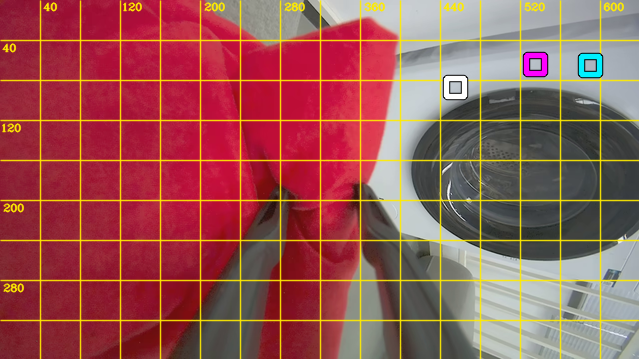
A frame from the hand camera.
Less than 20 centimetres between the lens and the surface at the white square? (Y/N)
N
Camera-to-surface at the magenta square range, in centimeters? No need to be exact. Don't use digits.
Forty centimetres
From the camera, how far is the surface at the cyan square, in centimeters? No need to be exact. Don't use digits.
Thirty-five centimetres
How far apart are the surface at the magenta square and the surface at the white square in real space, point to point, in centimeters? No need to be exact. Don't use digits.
Thirteen centimetres
